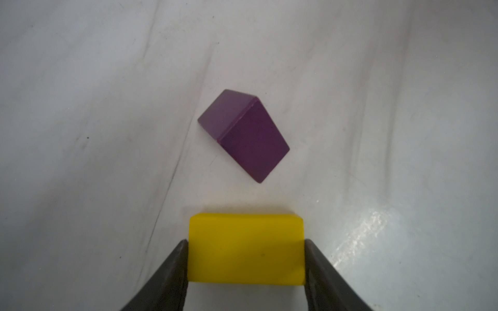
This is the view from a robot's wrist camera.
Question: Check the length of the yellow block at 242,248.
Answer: About 60 mm.

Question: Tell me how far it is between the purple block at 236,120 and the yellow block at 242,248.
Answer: About 62 mm.

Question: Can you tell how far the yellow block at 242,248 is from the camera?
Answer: About 90 mm.

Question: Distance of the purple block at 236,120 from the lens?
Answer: About 86 mm.

